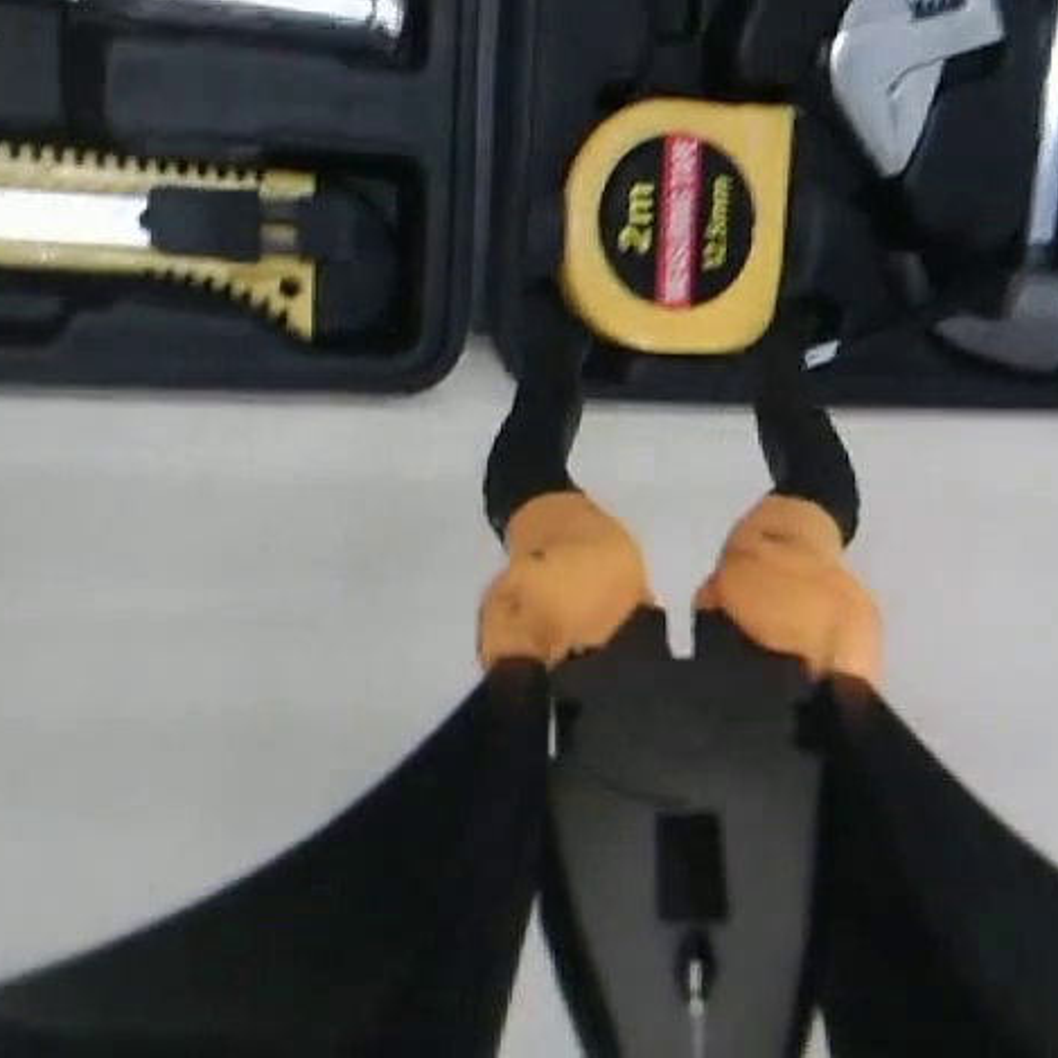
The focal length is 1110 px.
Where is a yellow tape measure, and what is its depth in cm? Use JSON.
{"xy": [677, 226], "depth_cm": 26.8}
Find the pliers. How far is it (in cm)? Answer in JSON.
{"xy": [569, 567], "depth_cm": 12.2}
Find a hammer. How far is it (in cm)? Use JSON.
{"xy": [1050, 292], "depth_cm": 30.6}
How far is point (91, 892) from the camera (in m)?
0.281
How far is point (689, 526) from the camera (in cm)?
31.9
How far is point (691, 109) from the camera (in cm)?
26.3
